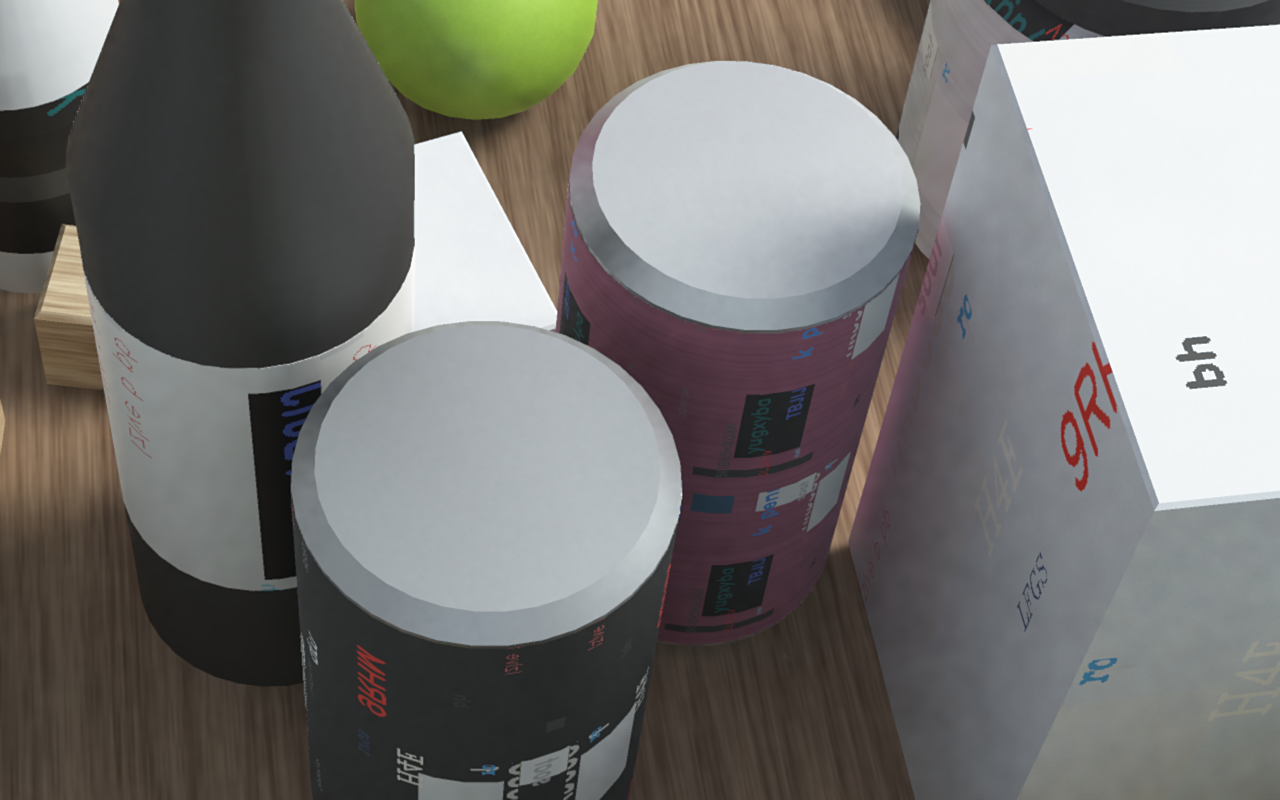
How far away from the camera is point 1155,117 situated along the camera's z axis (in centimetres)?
39.9

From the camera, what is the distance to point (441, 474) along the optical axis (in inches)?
15.49

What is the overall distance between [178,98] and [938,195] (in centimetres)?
23.9

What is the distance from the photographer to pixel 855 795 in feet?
1.643

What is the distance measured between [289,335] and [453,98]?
182 mm

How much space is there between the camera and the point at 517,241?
53.8cm

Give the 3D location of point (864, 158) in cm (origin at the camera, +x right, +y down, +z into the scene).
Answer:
(4.2, -4.5, 44.2)

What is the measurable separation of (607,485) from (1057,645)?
8.2 centimetres

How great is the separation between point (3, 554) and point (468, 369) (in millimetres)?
162

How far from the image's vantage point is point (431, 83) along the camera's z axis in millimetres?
573

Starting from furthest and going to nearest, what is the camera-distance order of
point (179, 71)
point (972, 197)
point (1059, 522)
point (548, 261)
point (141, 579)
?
point (548, 261) → point (141, 579) → point (972, 197) → point (1059, 522) → point (179, 71)

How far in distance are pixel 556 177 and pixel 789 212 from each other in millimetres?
170

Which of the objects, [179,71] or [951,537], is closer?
[179,71]

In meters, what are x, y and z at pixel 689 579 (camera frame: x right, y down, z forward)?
(0.010, 0.037, 0.491)

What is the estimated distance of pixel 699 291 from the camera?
421 mm

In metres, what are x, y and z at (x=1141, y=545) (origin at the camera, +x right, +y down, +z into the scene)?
(0.077, 0.022, 0.361)

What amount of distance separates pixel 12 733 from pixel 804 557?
17.0cm

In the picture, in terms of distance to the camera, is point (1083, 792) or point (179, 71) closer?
point (179, 71)

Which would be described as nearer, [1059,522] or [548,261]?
[1059,522]

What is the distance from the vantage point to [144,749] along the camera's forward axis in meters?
0.494

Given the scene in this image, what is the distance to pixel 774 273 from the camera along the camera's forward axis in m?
0.425

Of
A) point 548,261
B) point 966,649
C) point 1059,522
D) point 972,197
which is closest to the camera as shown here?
point 1059,522

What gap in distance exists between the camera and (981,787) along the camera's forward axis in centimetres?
45.2
